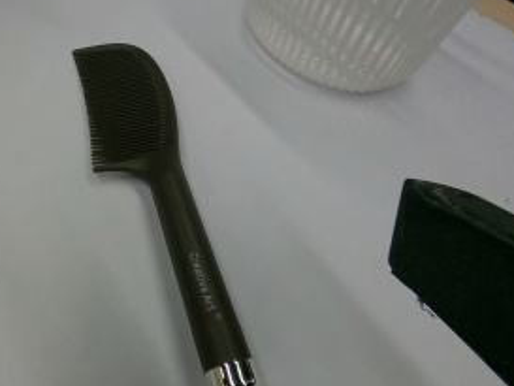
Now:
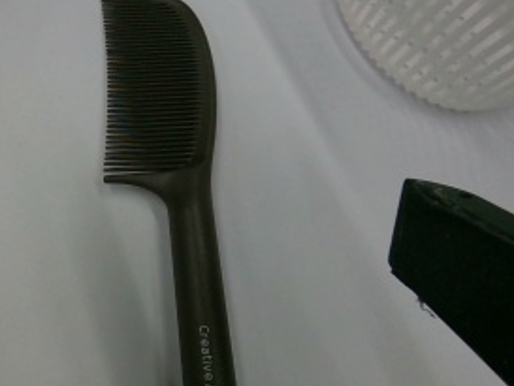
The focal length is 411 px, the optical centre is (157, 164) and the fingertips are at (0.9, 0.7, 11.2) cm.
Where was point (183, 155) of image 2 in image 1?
[154, 144]
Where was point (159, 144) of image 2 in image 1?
[133, 138]
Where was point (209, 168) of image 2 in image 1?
[178, 152]
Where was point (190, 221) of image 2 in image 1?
[168, 184]
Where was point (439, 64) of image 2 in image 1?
[342, 66]
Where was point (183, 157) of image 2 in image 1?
[154, 145]
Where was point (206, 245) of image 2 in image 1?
[184, 203]
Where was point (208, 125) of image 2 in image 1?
[170, 121]
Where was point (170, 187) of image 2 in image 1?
[147, 165]
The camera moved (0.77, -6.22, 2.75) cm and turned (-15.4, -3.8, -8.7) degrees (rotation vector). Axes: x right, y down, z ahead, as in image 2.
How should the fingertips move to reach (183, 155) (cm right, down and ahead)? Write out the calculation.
In image 1: (154, 144)
Lens distortion: small
With the camera's turn undone = (154, 144) rotated by (15.4, 3.8, 8.7) degrees = (194, 31)
Parallax in y = 31 - 155 = -124 px
Pixels from centre = 31 - 164 = -133 px
Depth = (focal length · move down - pixels from centre · move ahead) / parallax = (411 · (-6.22) - (-133) · 2.75) / (-124) = (-2556.42 - (-365.75)) / (-124) = -2190.67 / (-124) = 17.7 cm
Right of the camera = (x - centre x) · depth / focal length = (183 - 157) · 17.7 / 411 = 1.1 cm
Down from the camera = (y - centre y) · depth / focal length = (155 - 164) · 17.7 / 411 = -0.4 cm
Offset = (right, down, depth) - fingertips = (1.1, -0.4, 17.7) - (0.9, 0.7, 11.2) = (0.2, -1.1, 6.5) cm
Between the fingers? no
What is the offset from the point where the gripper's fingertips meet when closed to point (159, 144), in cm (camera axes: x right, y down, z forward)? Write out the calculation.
In image 1: (133, 138)
Lens distortion: small
With the camera's turn undone = (133, 138) rotated by (15.4, 3.8, 8.7) degrees = (173, 21)
Parallax in y = 21 - 144 = -123 px
Pixels from centre = 21 - 164 = -143 px
Depth = (focal length · move down - pixels from centre · move ahead) / parallax = (411 · (-6.22) - (-143) · 2.75) / (-123) = (-2556.42 - (-393.25)) / (-123) = -2163.17 / (-123) = 17.6 cm
Right of the camera = (x - centre x) · depth / focal length = (159 - 157) · 17.6 / 411 = 0.1 cm
Down from the camera = (y - centre y) · depth / focal length = (144 - 164) · 17.6 / 411 = -0.9 cm
Offset = (right, down, depth) - fingertips = (0.1, -0.9, 17.6) - (0.9, 0.7, 11.2) = (-0.8, -1.6, 6.4) cm
Between the fingers? no
